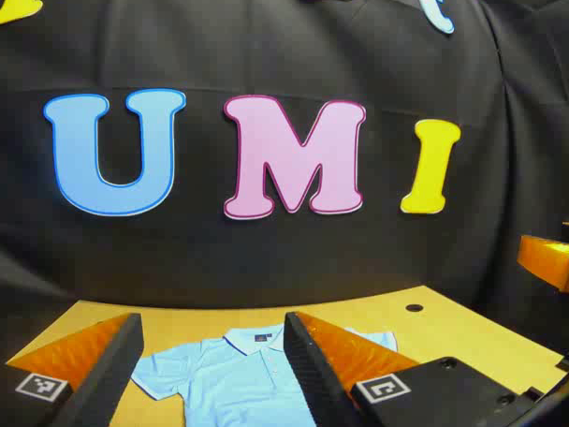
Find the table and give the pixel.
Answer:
(460,331)

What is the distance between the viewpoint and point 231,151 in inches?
25.47

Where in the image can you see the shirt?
(245, 419)

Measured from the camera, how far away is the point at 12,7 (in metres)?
0.364

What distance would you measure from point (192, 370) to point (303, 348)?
0.514 m

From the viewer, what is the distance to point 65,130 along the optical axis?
20.53 inches

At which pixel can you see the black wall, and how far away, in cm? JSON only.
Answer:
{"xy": [198, 251], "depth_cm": 69.9}

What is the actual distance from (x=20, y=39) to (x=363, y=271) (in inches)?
46.96

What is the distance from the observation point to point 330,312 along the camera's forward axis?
0.812m

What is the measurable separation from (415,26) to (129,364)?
104.0 centimetres

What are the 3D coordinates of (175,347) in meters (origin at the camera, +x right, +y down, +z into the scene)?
(-0.223, 0.348, 0.585)

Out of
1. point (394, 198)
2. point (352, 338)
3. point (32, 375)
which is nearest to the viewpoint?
point (32, 375)

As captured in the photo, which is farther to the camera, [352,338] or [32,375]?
[352,338]

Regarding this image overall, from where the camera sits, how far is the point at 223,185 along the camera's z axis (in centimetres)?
65.9

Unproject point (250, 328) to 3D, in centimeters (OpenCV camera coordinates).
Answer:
(-7.3, 33.0, 71.4)

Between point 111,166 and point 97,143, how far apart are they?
67 mm

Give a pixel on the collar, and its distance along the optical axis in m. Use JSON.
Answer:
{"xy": [255, 340], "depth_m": 0.650}

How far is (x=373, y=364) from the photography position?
100 millimetres

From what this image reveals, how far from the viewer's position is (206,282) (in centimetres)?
74.6

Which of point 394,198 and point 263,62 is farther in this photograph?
point 394,198

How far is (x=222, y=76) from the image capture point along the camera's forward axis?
0.606 meters
